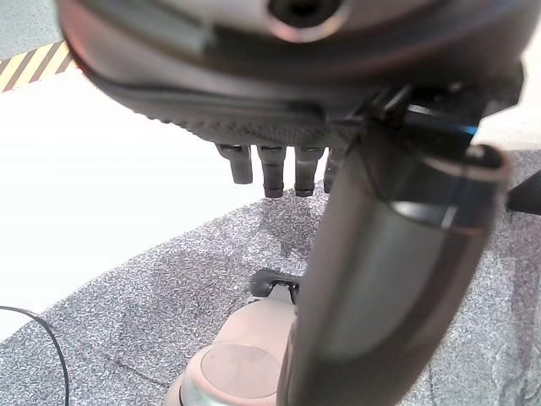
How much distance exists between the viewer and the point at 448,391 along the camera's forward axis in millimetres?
486

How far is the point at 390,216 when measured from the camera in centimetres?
7.4

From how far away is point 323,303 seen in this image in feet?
0.301

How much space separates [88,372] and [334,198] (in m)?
0.606

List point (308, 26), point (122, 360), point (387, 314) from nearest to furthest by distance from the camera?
point (308, 26) → point (387, 314) → point (122, 360)

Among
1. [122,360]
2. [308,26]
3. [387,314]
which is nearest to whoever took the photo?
[308,26]

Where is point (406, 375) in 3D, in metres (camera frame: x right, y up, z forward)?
(0.044, -0.059, 0.092)

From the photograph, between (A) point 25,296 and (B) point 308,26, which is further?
(A) point 25,296

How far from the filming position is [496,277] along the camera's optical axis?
0.516m

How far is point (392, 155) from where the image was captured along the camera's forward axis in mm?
75

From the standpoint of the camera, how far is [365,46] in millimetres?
62

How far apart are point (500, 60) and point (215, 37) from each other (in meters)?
0.074

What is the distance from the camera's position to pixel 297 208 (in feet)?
1.704

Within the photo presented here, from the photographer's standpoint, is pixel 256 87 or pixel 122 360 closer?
pixel 256 87

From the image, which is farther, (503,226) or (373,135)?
(503,226)

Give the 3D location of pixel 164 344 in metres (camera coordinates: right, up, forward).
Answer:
(-0.218, -0.245, 0.478)

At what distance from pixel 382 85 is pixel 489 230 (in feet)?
0.165

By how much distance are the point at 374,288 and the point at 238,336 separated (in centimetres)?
17.1

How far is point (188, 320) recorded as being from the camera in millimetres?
485

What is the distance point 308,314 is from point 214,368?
11.3 cm

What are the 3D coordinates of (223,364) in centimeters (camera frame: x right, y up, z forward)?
(-4.0, -10.5, 17.8)

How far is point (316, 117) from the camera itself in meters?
0.076

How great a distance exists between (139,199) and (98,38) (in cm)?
50.2
